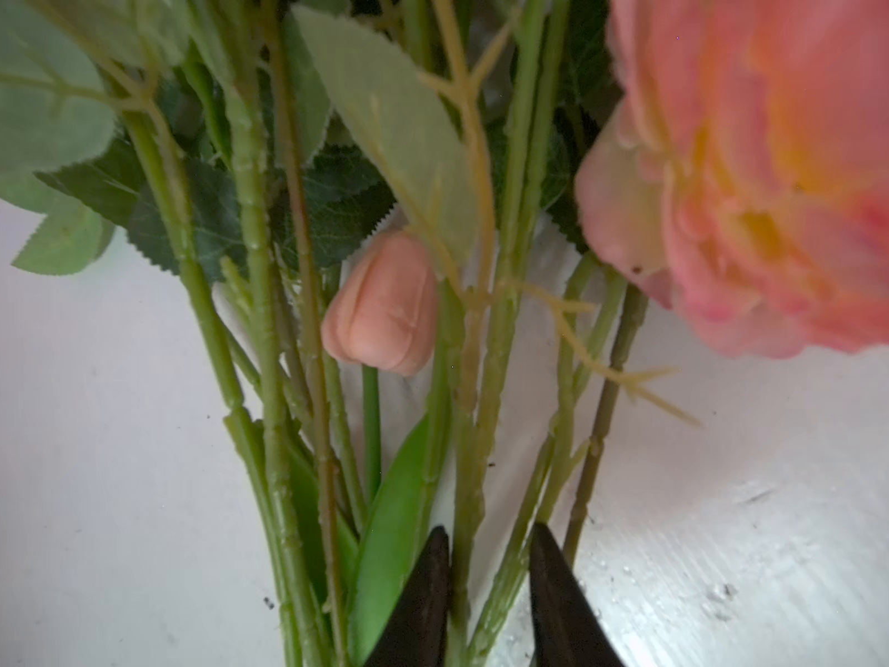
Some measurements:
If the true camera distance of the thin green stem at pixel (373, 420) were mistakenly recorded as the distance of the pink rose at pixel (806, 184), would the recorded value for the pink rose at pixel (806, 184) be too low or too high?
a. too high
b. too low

a.

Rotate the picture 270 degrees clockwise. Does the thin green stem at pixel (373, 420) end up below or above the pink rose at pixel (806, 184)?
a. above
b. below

b.

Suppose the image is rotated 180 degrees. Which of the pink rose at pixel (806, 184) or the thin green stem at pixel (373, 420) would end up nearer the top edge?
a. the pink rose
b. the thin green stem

b.

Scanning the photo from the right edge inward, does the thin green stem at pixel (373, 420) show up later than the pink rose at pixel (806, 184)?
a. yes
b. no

a.

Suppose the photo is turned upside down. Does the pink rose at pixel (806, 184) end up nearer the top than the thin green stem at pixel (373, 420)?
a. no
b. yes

a.

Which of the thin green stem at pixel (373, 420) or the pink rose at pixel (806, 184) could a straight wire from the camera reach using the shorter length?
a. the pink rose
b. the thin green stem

a.

